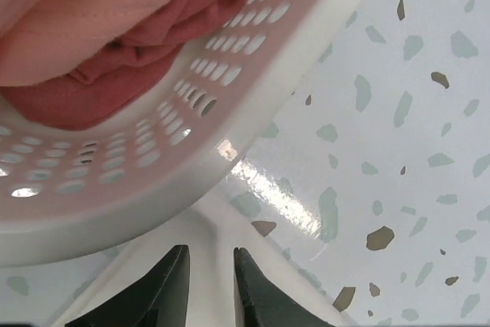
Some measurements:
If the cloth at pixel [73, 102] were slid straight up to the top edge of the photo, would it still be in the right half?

no

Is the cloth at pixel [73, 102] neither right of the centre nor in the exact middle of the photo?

yes

